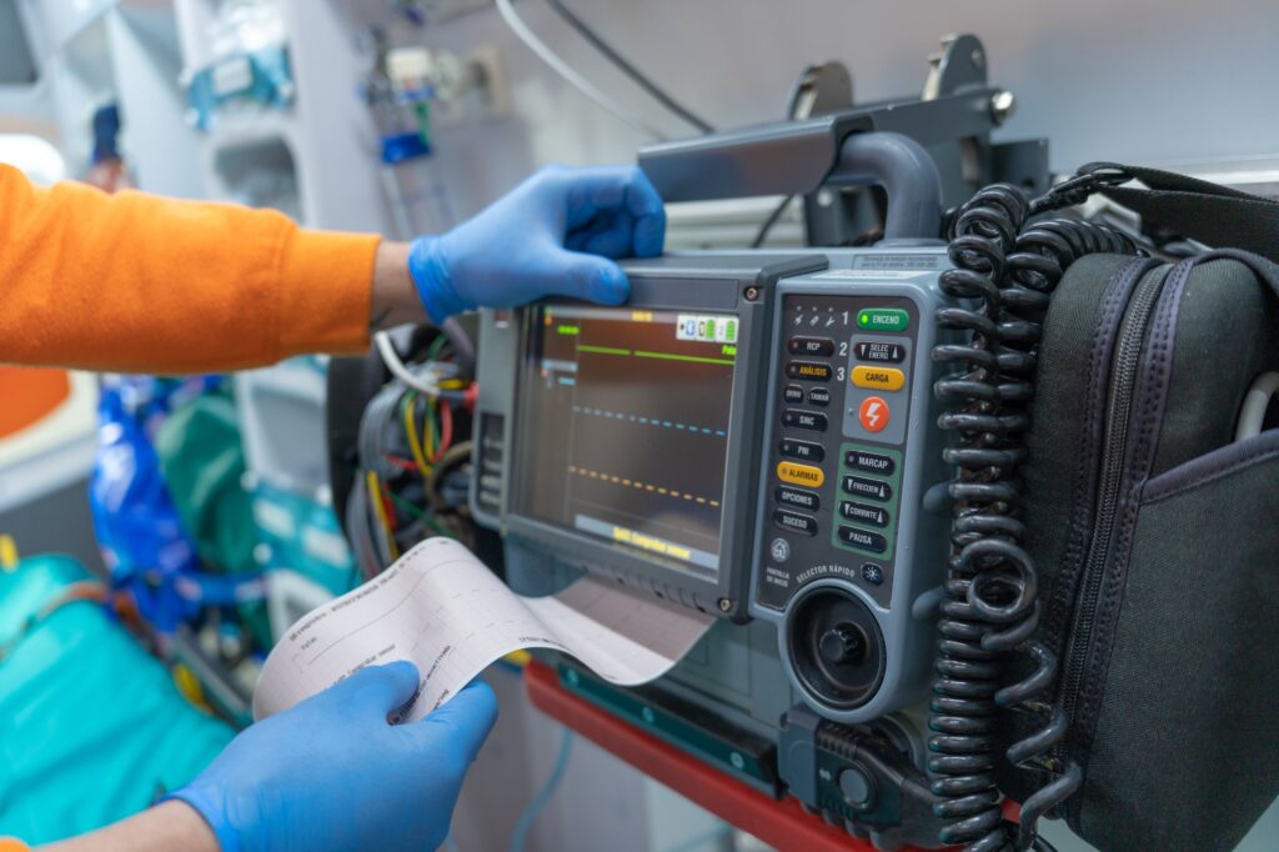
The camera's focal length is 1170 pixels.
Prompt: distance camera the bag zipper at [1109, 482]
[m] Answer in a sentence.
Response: Along the camera's viewing axis, the bag zipper at [1109, 482] is 0.465 meters out.

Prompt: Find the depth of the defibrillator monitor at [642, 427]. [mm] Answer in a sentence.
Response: Looking through the camera, the defibrillator monitor at [642, 427] is about 601 millimeters away.

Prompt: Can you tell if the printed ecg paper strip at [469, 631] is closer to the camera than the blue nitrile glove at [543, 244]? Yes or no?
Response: yes

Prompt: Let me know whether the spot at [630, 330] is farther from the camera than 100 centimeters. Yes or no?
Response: no

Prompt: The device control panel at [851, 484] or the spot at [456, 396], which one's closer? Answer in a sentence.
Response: The nearer to the camera, of the spot at [456, 396] and the device control panel at [851, 484], is the device control panel at [851, 484].

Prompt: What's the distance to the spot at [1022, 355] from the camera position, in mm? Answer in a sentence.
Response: The spot at [1022, 355] appears at a camera distance of 470 millimeters.

